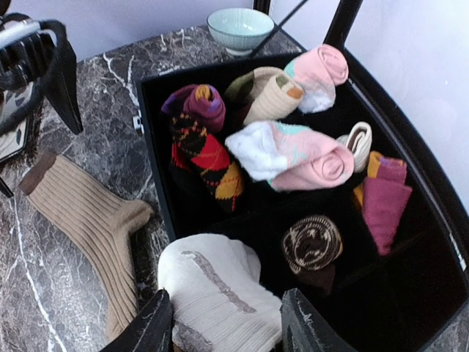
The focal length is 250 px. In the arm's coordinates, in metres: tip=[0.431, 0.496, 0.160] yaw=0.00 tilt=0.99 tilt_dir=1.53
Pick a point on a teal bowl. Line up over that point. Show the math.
Teal bowl: pixel (239, 28)
Where the gripper would land: (228, 304)
Gap right in the picture: about 0.027 m
Gap up in the picture: about 0.421 m
Picture right, in the arm's axes = (cos(yaw), sin(yaw)) = (cos(0.00), sin(0.00)) = (1.000, 0.000)
Picture up, in the arm's axes = (-sin(yaw), cos(yaw)) = (0.000, 1.000)
Move = gap right * picture right + gap up * picture up = 0.027 * (1.000, 0.000) + 0.421 * (0.000, 1.000) = (0.027, 0.421) m
Goal = tip + move = (0.431, 0.496) + (0.027, 0.421) = (0.458, 0.917) m
Length of the move = sqrt(0.027^2 + 0.421^2) = 0.422 m
Lined up already (within 0.02 m)? 0.422 >= 0.02, so no
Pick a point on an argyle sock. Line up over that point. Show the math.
Argyle sock: pixel (218, 170)
Where the gripper would land: (228, 304)
Gap right in the picture: about -0.004 m
Gap up in the picture: about 0.110 m
Picture right, in the arm's axes = (cos(yaw), sin(yaw)) = (cos(0.00), sin(0.00)) = (1.000, 0.000)
Picture up, in the arm's axes = (-sin(yaw), cos(yaw)) = (0.000, 1.000)
Move = gap right * picture right + gap up * picture up = -0.004 * (1.000, 0.000) + 0.110 * (0.000, 1.000) = (-0.004, 0.110) m
Goal = tip + move = (0.431, 0.496) + (-0.004, 0.110) = (0.427, 0.606) m
Length of the move = sqrt((-0.004)^2 + 0.110^2) = 0.110 m
Lined up already (within 0.02 m)? 0.110 >= 0.02, so no
